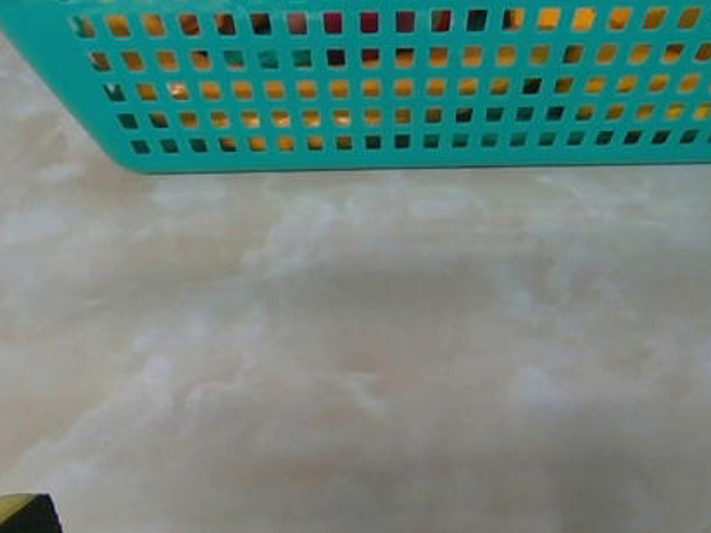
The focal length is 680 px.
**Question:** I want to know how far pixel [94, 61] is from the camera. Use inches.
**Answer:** Estimated at 8.6 inches.

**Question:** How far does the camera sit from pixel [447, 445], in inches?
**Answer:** Depth: 7.4 inches.

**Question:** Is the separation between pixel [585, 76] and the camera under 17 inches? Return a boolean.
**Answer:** True

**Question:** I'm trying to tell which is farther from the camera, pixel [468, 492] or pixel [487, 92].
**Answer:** Pixel [487, 92] is deeper.

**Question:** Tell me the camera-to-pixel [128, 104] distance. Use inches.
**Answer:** Estimated at 9.1 inches.

